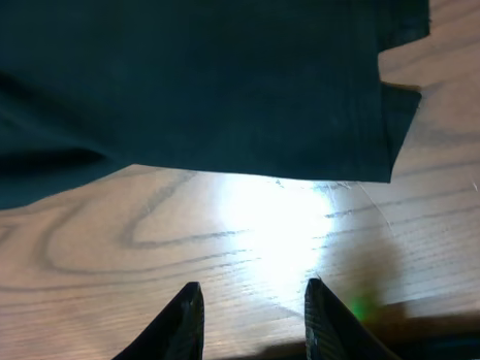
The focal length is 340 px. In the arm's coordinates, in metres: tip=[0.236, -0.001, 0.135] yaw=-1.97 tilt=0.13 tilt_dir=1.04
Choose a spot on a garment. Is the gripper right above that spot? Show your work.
Garment: pixel (82, 88)
Spot straight below the gripper: (281, 149)
Offset right in the picture ≈ -0.141 m
Offset up in the picture ≈ 0.038 m
Picture right, in the arm's axes = (cos(yaw), sin(yaw)) = (cos(-1.97), sin(-1.97)) = (-0.389, -0.921)
Picture up, in the arm's axes = (-sin(yaw), cos(yaw)) = (0.921, -0.389)
Move = offset right * picture right + offset up * picture up = -0.141 * (-0.389, -0.921) + 0.038 * (0.921, -0.389) = (0.090, 0.115) m
New position = tip + move = (0.236, -0.001) + (0.090, 0.115) = (0.326, 0.114) m
Distance to move = sqrt(0.090^2 + 0.115^2) = 0.146 m
Lined up (within 0.02 m)? 0.146 >= 0.02, so no
